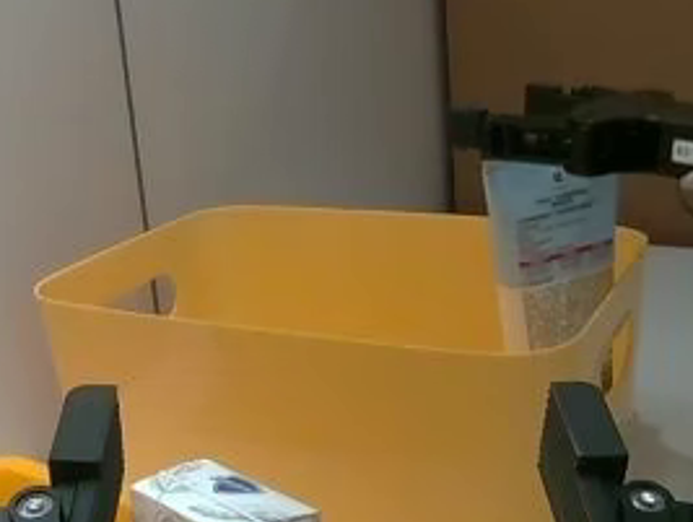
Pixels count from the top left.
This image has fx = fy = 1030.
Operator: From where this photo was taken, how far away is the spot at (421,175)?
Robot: 1.020 m.
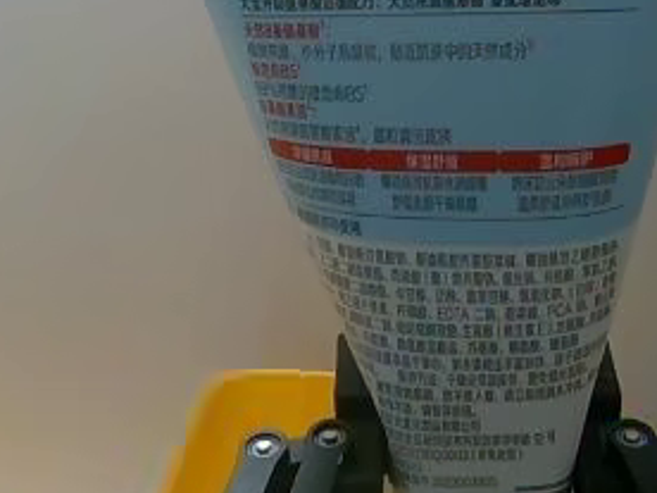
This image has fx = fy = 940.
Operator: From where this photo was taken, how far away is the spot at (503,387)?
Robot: 0.142 m.
